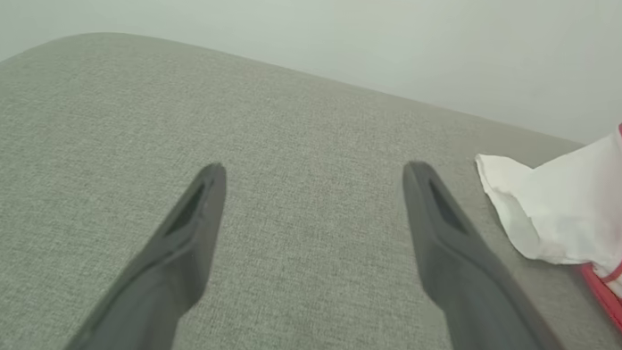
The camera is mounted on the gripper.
Which of the two, the spot at (219, 281) or the spot at (351, 134), is further from the camera?
1. the spot at (219, 281)
2. the spot at (351, 134)
Answer: 2
How far away does the spot at (48, 333) sit from the point where this was shot?
1. 0.109 m
2. 0.188 m
Answer: 2
the spot at (428, 89) further than 1.4 m from cam
1. No
2. Yes
Answer: 1
Quick one: depth of the spot at (616, 5)?
1. 1.046 m
2. 0.541 m
Answer: 2
Let me check the distance from the spot at (428, 89) to the spot at (351, 134).
1. 0.154 m
2. 1.412 m
3. 0.675 m
4. 0.322 m
Answer: 4
Camera-to-spot at (197, 11) range?
1. 0.312 m
2. 0.157 m
3. 0.620 m
Answer: 3
Distance of the spot at (568, 116) from camera < 0.41 m?
1. Yes
2. No
Answer: 2
